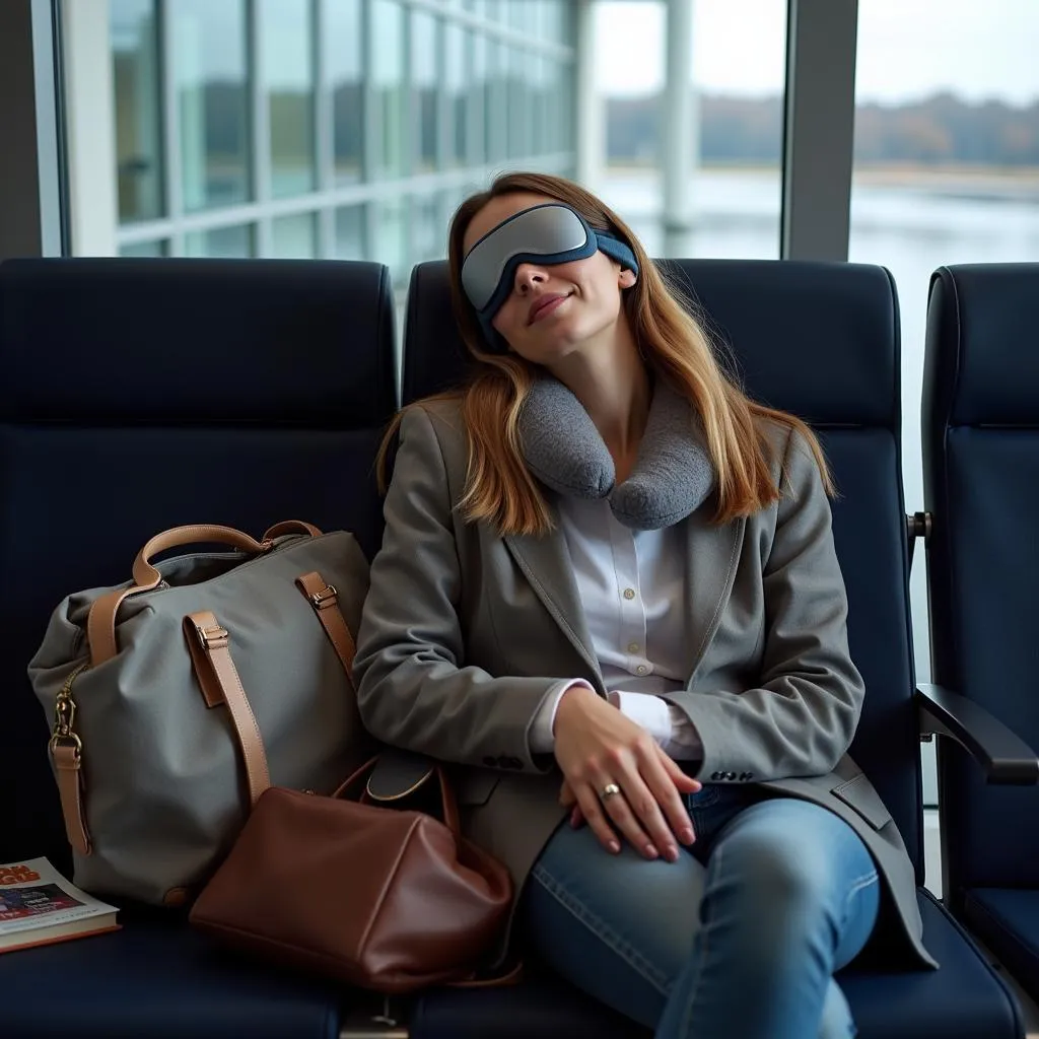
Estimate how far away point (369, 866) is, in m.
1.284
